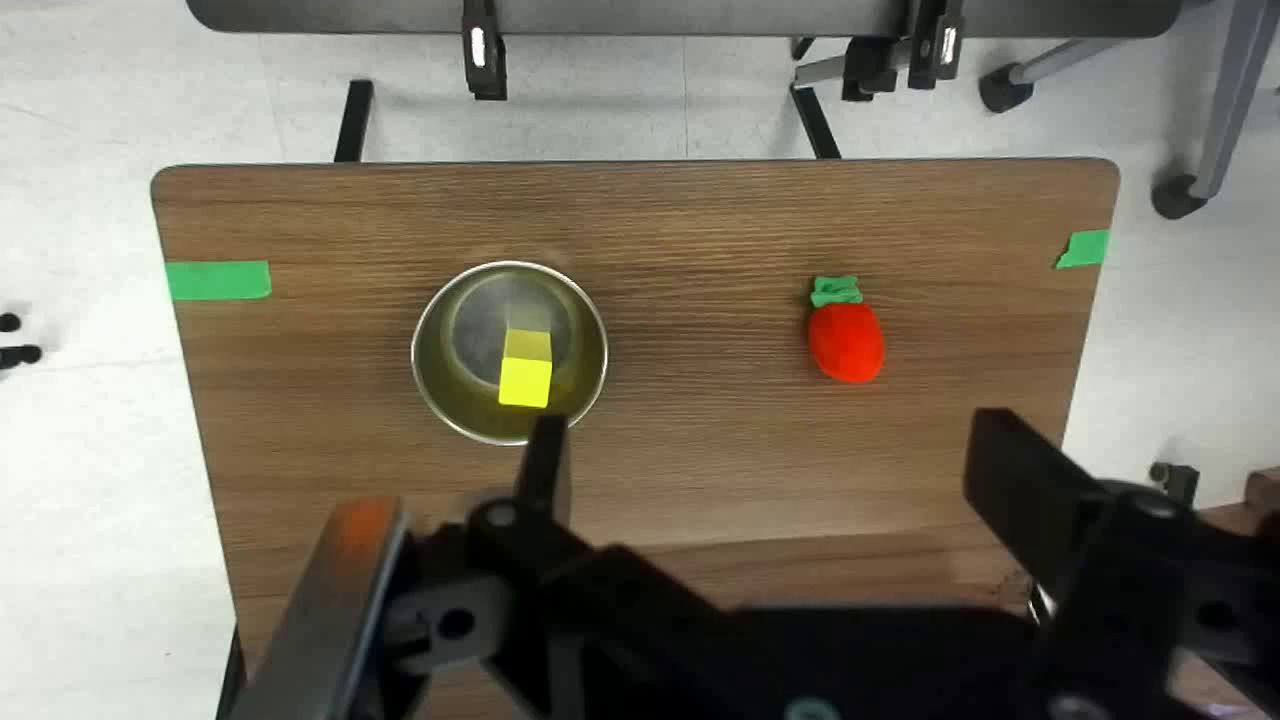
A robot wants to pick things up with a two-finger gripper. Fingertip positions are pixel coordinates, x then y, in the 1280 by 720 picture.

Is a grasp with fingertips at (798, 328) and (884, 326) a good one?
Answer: Yes

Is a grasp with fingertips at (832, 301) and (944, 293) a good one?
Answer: No

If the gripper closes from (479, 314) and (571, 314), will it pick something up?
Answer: No

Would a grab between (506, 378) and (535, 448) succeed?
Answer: No

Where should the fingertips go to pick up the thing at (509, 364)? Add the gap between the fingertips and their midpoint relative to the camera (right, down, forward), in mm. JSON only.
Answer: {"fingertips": [[486, 364], [566, 367]], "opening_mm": 50, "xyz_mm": [-74, 2, 460]}

